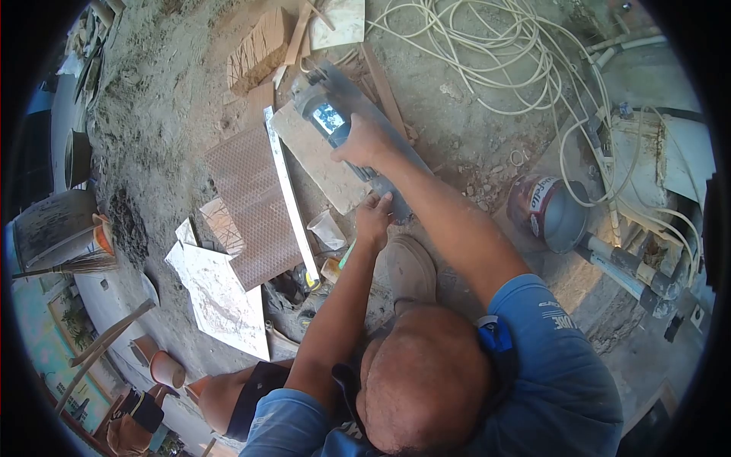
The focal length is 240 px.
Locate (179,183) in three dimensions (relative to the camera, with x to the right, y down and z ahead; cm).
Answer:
(-71.0, -19.1, 67.3)

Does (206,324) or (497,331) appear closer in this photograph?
(497,331)

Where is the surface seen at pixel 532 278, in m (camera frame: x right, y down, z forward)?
(0.189, 0.051, 0.213)

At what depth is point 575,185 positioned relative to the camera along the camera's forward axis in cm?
30.7

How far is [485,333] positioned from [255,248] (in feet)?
1.844

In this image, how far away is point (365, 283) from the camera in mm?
405

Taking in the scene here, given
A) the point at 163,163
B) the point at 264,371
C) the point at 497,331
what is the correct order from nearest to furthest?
the point at 497,331
the point at 264,371
the point at 163,163

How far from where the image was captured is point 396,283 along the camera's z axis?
1.779ft

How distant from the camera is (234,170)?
53.4 centimetres

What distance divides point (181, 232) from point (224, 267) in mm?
273

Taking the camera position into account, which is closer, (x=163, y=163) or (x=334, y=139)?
(x=334, y=139)

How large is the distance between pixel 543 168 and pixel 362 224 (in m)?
0.468

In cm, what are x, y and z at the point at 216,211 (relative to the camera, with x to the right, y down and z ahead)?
(-42.8, -6.2, 57.2)

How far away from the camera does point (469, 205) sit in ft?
0.929

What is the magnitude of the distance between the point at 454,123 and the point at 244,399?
0.689 metres

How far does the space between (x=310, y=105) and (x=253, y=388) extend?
501 millimetres

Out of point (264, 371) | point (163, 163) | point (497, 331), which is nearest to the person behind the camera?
point (497, 331)

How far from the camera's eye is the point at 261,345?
2.328ft

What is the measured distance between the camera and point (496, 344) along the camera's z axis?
17.7 cm

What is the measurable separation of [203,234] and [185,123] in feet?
1.403

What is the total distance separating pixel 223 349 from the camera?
2.654 feet

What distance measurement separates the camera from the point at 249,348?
0.739 metres

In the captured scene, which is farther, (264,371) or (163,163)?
(163,163)
